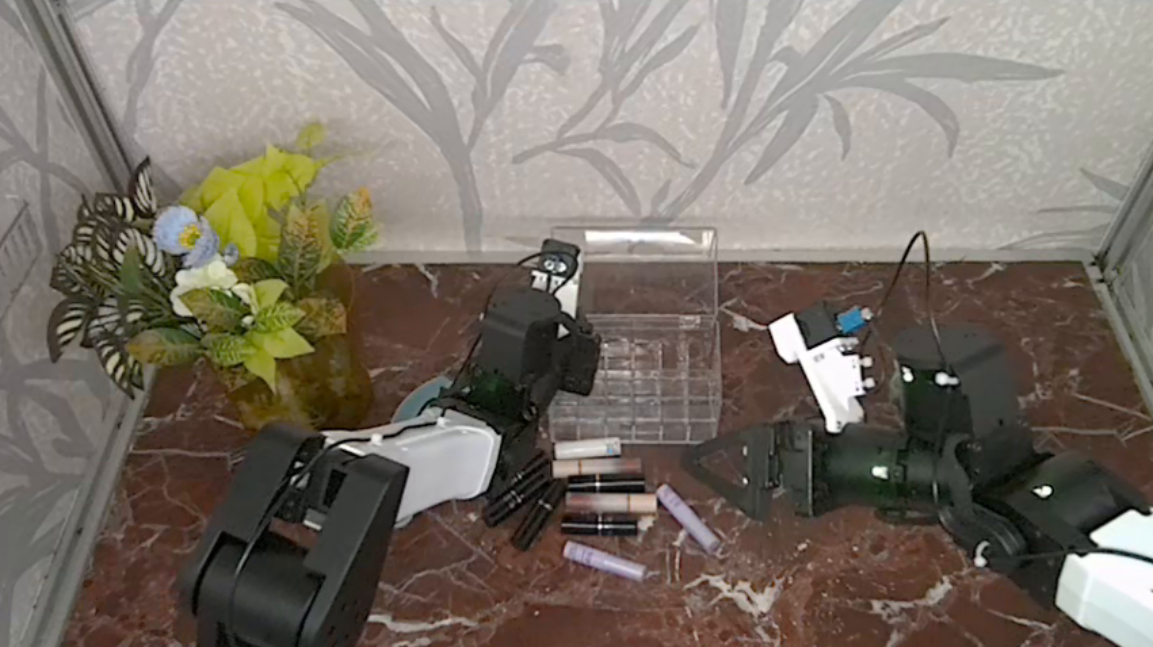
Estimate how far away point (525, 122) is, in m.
1.129
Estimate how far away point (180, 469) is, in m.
1.054
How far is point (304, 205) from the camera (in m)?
0.984
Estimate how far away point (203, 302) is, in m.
0.861
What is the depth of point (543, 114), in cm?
112.0
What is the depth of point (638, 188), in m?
1.203
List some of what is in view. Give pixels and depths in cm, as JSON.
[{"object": "artificial plant in vase", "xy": [236, 280], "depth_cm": 89.2}]
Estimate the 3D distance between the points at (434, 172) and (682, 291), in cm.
32.8
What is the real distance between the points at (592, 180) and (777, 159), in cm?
21.9
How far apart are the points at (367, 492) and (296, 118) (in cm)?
67.9
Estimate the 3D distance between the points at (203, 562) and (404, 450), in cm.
13.6
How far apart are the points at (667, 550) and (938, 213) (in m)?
0.567
